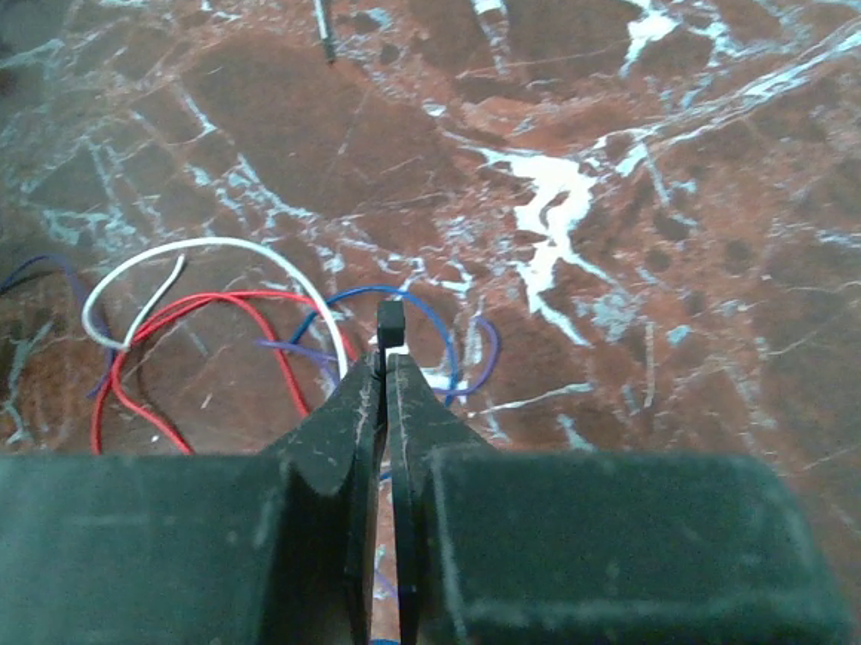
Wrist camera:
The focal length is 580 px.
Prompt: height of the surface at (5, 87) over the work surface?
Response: around 0.0 cm

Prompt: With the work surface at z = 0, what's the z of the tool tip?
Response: around 6.6 cm

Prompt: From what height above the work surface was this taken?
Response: around 20.6 cm

